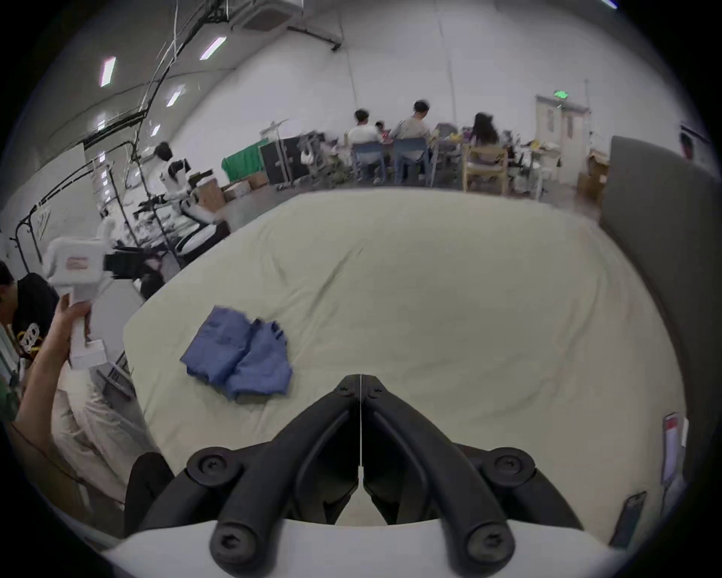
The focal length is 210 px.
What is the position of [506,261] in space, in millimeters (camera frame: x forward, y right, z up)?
(496, 396, 77)

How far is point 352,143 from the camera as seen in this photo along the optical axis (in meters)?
2.782

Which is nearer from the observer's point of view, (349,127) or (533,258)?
(533,258)

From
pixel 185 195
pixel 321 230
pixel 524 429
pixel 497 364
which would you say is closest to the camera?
pixel 524 429

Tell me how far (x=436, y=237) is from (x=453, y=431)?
55.3 cm

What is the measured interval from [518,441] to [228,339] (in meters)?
0.526

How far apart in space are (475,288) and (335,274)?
346 millimetres

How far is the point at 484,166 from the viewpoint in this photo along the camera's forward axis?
2.110 metres

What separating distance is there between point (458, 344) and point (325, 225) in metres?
0.698

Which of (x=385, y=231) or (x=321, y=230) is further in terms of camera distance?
(x=321, y=230)

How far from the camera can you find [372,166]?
11.163 feet

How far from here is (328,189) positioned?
12.933 ft

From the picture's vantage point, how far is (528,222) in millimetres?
661

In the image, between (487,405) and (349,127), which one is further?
(349,127)

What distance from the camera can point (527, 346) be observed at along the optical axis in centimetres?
30.3

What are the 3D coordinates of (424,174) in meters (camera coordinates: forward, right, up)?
(2.954, 0.989, 1.793)

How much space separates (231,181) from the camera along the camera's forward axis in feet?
23.691

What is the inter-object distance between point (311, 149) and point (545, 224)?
12.544ft

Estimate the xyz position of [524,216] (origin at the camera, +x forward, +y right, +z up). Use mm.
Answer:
(710, 698, 314)

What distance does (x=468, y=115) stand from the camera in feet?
11.732

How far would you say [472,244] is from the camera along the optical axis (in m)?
0.579

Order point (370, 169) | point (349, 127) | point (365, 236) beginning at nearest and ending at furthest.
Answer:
point (365, 236) < point (370, 169) < point (349, 127)

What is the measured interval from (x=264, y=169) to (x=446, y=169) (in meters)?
4.504
